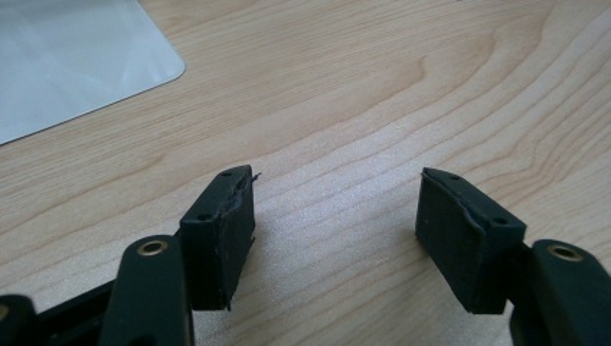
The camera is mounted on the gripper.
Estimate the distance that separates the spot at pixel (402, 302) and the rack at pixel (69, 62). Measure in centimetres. 18.1cm
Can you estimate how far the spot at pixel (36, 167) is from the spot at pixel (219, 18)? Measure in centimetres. 11.9cm
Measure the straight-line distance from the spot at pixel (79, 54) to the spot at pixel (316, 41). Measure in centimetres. 12.0cm
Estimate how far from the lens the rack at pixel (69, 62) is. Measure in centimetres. 15.1cm
